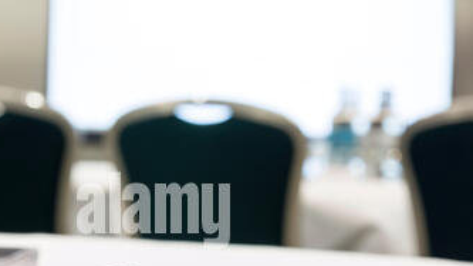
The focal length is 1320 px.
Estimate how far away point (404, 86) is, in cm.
449.7
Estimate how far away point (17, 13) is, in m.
4.682
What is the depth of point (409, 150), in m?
2.826
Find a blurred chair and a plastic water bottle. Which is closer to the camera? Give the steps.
Blurred chair: at (218, 161), depth ≈ 289.0 cm
Plastic water bottle: at (382, 142), depth ≈ 364.4 cm
Compare the depths: 289.0 < 364.4
Closer: blurred chair
